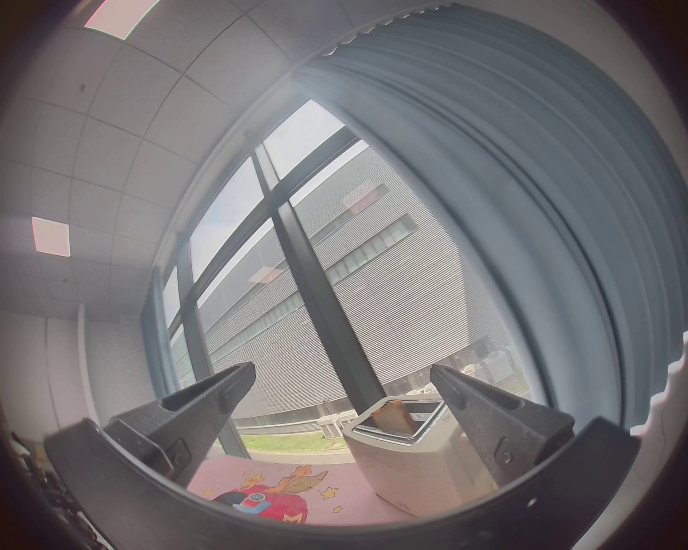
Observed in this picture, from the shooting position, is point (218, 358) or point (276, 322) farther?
point (218, 358)

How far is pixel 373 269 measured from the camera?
0.74m

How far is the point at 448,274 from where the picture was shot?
61.9 cm

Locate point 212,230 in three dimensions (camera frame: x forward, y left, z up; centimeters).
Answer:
(147.8, 122.8, 40.2)

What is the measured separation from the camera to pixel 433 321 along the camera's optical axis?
62.2 cm

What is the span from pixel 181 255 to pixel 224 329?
117.2cm

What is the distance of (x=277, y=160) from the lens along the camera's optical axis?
110.5 centimetres

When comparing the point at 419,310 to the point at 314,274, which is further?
the point at 314,274

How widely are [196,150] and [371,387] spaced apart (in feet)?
7.25

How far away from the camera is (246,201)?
1.25m

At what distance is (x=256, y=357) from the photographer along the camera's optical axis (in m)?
1.02

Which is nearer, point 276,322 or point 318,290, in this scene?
point 318,290

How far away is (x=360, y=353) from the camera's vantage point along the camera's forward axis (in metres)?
0.72

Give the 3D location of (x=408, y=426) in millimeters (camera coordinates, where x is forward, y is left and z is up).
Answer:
(187, -81, -194)

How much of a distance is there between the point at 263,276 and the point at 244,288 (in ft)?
0.69

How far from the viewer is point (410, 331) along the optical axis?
654 mm

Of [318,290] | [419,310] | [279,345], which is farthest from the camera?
[279,345]

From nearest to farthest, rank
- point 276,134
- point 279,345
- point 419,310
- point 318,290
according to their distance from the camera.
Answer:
point 419,310 < point 318,290 < point 279,345 < point 276,134

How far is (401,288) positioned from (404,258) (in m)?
0.11

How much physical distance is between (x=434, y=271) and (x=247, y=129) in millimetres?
1893

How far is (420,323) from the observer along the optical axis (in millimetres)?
642

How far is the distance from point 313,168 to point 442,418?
3.683 ft

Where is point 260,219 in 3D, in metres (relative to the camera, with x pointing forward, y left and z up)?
(1.122, 0.550, 0.350)
